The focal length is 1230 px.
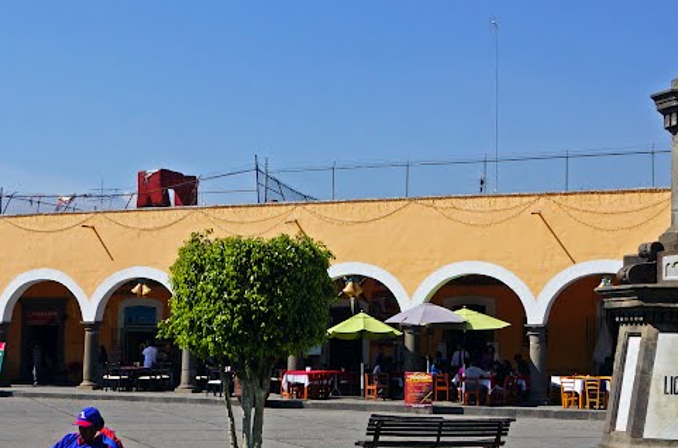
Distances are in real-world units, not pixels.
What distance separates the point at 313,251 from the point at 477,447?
5.75 metres

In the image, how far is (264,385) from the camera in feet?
39.9

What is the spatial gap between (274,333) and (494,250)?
17.2 m

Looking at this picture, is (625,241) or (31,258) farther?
(31,258)

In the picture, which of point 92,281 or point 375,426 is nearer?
point 375,426

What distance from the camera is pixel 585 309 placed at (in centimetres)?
2965

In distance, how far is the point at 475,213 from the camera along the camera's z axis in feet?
93.2

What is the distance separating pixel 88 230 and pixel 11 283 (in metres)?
2.92

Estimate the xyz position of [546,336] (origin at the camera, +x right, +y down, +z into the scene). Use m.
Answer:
(4.69, 2.55, 27.96)

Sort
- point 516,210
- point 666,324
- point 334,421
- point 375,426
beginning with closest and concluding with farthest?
1. point 666,324
2. point 375,426
3. point 334,421
4. point 516,210

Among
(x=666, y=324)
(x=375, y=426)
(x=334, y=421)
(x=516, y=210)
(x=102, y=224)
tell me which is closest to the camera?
(x=666, y=324)

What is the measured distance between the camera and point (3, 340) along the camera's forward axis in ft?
111

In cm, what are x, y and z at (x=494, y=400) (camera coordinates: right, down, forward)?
(343, 393, 2723)

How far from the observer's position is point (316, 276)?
11.8m

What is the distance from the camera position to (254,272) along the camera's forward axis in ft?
37.3

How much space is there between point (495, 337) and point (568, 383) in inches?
191

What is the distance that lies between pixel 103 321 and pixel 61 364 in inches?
94.4

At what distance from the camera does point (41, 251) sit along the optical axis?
110 ft

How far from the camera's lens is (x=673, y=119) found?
10438 mm

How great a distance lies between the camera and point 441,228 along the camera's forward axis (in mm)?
28720

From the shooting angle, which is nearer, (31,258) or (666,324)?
(666,324)

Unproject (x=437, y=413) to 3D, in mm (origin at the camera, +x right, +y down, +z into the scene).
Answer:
(2067, 3987, 25732)

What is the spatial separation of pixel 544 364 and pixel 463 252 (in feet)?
10.3
